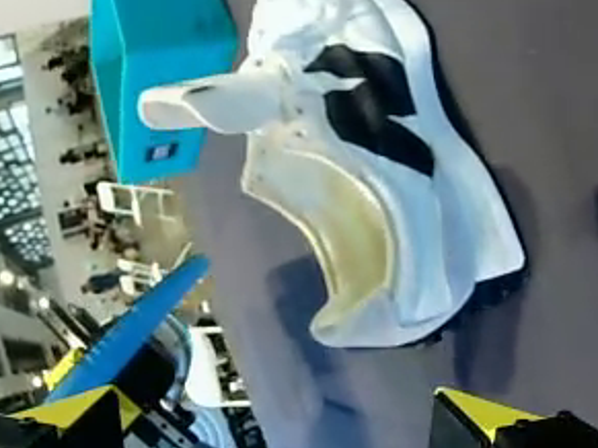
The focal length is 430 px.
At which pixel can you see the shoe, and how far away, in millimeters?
(362, 175), 211 millimeters

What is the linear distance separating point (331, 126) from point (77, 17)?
21.200ft

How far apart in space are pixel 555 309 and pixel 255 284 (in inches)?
18.98

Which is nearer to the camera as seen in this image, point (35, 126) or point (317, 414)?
point (317, 414)

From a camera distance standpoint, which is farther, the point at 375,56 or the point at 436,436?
the point at 375,56

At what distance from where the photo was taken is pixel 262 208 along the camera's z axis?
0.553 metres

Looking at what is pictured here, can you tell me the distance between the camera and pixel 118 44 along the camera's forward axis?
2.483ft

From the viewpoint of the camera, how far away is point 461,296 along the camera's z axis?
0.728ft

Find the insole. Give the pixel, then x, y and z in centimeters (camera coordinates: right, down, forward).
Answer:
(138, 331), at (-7.0, 4.7, 17.5)

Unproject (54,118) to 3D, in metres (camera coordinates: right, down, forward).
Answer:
(-3.760, -1.675, 5.792)

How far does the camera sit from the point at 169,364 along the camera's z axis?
295 mm

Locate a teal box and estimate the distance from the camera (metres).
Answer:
(155, 44), 0.432 metres

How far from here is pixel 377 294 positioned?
0.680 ft

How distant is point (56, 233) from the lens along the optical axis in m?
5.787

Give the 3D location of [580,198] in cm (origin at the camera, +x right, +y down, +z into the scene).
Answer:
(14.6, -1.4, 19.0)

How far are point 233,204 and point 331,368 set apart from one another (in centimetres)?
28.7

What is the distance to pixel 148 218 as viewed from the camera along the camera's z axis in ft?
15.518

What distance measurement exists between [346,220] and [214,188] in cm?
47.4

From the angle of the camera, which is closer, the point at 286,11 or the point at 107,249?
the point at 286,11

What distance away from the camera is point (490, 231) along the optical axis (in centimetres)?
22.9
